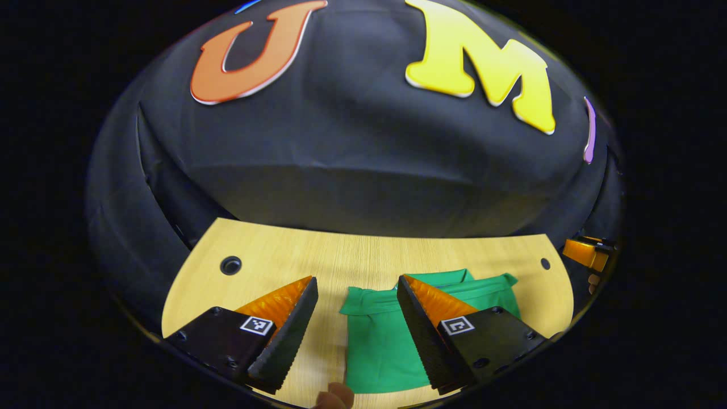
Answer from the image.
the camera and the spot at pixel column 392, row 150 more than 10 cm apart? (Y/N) Y
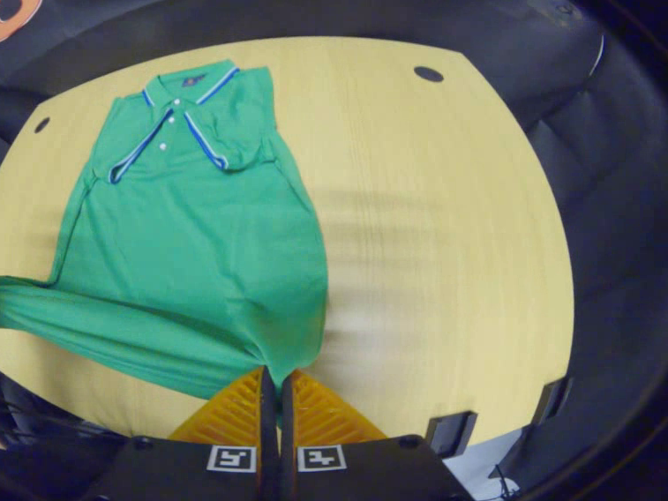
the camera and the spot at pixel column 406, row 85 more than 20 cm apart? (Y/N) Y
